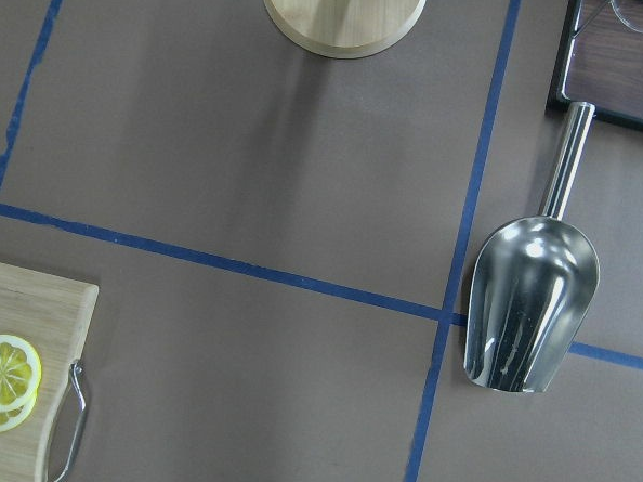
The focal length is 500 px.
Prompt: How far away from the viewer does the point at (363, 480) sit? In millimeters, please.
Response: 416 millimeters.

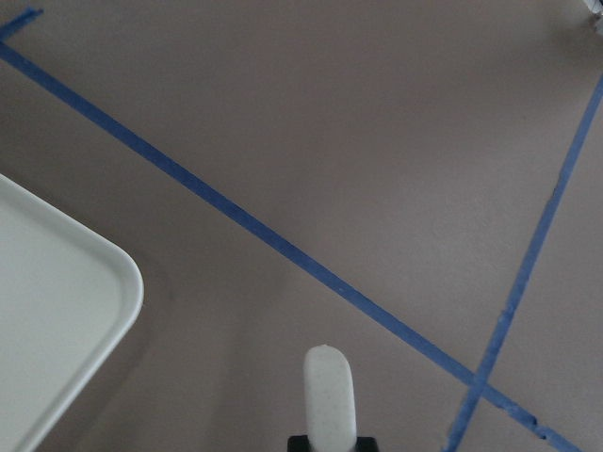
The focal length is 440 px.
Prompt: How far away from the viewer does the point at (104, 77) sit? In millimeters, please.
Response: 299 millimeters.

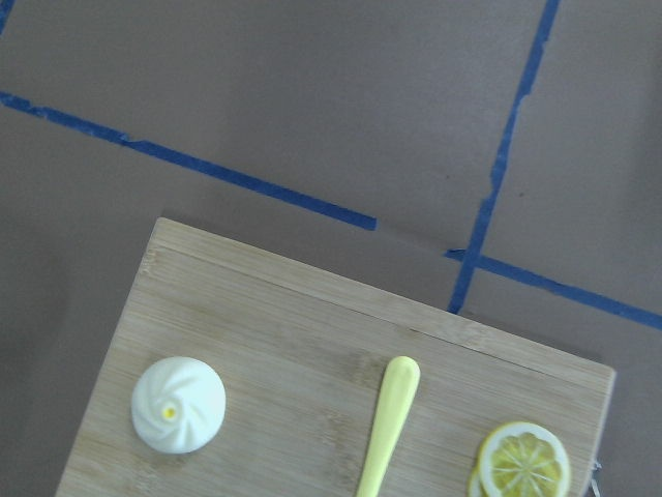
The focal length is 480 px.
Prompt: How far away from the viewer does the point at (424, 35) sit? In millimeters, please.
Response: 371 millimeters.

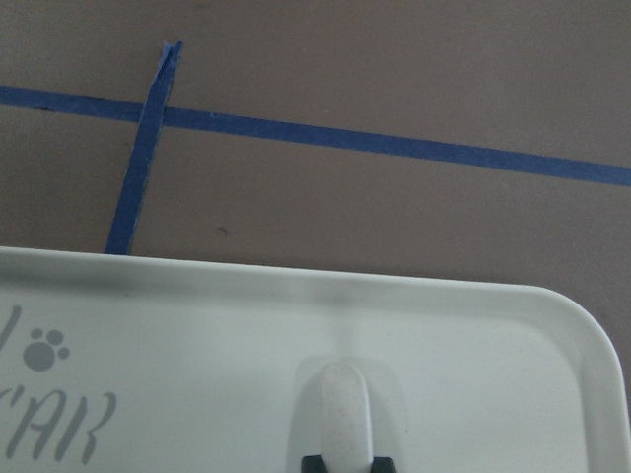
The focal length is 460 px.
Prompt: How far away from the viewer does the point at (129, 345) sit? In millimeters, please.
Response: 175 millimeters.

